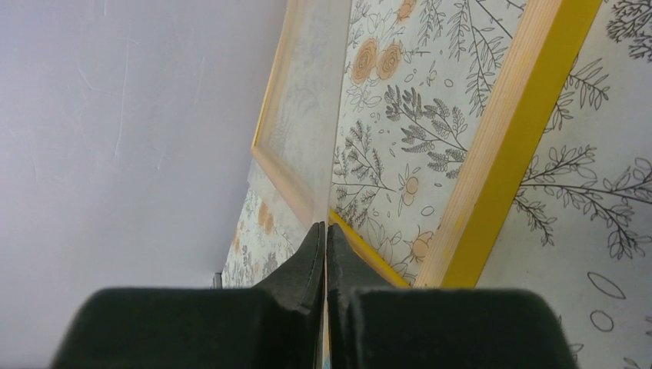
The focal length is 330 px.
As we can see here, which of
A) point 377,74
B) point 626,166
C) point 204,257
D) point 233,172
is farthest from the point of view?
point 204,257

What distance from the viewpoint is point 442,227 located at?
0.146 meters

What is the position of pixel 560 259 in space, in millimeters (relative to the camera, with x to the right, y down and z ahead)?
(84, 26, 119)

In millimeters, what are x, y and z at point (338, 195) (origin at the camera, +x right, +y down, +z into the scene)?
(8, 6, 277)

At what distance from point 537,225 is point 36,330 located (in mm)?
867

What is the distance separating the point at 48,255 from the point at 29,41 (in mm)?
356

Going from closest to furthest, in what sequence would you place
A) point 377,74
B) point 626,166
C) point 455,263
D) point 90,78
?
1. point 626,166
2. point 455,263
3. point 377,74
4. point 90,78

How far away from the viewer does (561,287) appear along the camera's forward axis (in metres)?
0.117

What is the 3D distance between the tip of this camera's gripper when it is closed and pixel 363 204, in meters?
0.097

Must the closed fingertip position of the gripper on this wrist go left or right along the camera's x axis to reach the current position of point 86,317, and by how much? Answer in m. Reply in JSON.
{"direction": "left", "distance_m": 0.023}

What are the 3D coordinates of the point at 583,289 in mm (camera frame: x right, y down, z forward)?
(86, 34, 111)

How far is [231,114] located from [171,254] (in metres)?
0.308

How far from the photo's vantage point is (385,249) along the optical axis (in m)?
0.210

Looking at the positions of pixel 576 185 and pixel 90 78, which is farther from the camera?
pixel 90 78

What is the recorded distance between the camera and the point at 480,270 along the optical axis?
14.6cm

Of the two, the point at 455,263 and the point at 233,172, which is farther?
the point at 233,172

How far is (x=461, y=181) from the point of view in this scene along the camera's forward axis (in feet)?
0.462

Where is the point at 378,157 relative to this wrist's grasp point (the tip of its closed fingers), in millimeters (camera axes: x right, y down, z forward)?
(36, -40, 87)

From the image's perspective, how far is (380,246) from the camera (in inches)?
8.45

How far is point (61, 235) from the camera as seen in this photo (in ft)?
1.866

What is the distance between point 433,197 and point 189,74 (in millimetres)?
466

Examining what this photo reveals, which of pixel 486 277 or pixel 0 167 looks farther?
pixel 0 167

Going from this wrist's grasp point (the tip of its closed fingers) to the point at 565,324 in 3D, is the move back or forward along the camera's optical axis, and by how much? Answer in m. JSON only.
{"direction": "back", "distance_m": 0.036}

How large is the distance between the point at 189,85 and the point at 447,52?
44.5 centimetres

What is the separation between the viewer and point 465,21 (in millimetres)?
183

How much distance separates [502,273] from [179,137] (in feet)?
1.766

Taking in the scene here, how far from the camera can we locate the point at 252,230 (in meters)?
0.502
